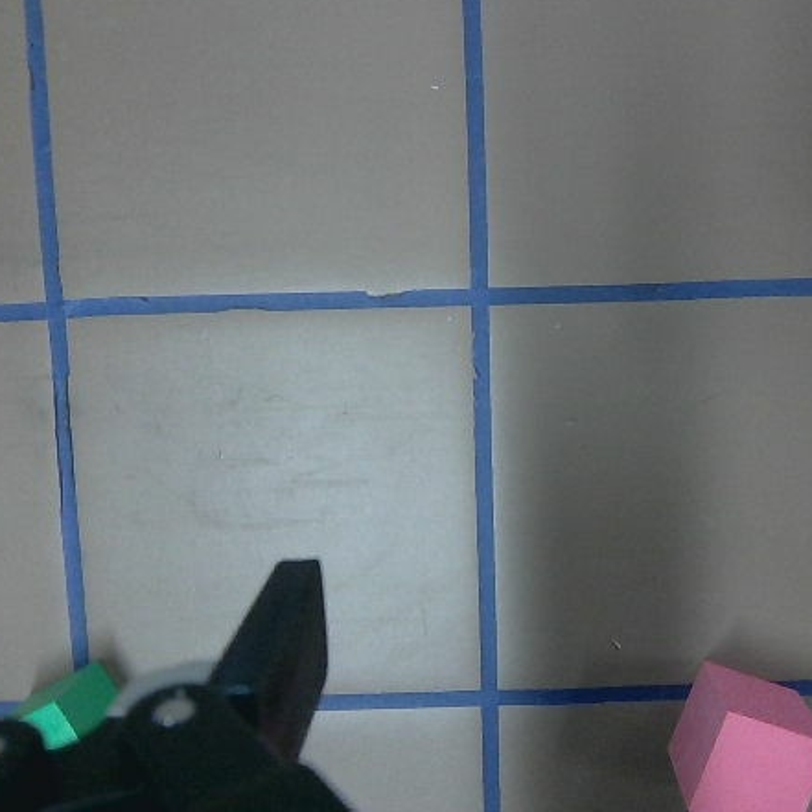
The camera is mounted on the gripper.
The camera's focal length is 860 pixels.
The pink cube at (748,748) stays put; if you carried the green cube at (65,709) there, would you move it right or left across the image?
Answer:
right
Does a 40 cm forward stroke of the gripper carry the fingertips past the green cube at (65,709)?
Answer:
yes
